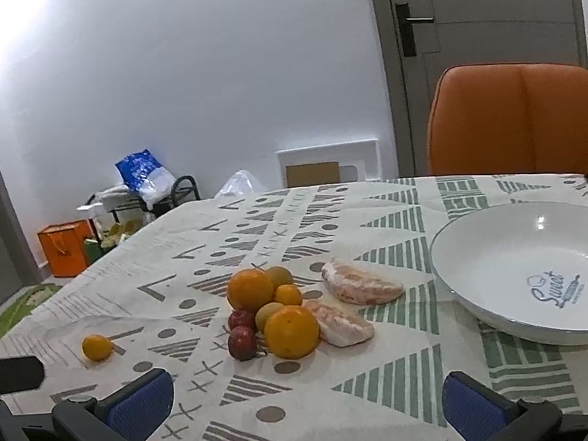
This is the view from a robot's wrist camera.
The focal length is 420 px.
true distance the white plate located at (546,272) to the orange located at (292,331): 9 inches
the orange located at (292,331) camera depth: 12 inches
